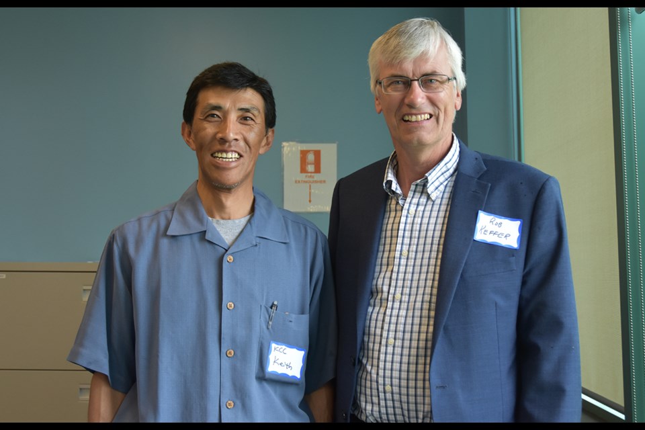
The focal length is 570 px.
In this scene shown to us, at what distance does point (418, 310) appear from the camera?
5.02ft

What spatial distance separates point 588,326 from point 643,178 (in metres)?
0.79

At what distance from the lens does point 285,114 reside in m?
3.98

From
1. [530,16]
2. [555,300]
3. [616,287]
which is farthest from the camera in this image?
[530,16]

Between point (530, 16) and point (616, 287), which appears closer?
point (616, 287)

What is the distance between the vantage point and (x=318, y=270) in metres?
1.76

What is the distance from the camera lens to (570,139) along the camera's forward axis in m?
2.57

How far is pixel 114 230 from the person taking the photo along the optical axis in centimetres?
171

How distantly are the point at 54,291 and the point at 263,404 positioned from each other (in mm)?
2250

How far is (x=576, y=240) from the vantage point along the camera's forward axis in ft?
8.23

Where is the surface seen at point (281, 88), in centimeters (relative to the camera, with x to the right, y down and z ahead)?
(-29, -88, 399)

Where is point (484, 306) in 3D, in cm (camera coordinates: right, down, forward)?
(42, 24, 147)

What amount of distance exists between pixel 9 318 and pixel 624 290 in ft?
10.4

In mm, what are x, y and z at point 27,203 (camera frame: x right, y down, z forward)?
(-2022, -76, 3939)

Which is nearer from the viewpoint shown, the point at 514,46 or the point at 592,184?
the point at 592,184

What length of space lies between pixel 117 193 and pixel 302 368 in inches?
108

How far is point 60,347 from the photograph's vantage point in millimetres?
3332

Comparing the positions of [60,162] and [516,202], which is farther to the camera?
[60,162]

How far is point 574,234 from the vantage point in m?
2.53

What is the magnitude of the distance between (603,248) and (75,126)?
337 centimetres

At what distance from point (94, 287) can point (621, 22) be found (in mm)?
1950

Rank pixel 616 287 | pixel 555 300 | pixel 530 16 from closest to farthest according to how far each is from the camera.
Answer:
pixel 555 300 → pixel 616 287 → pixel 530 16

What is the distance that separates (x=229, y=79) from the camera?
1696 millimetres
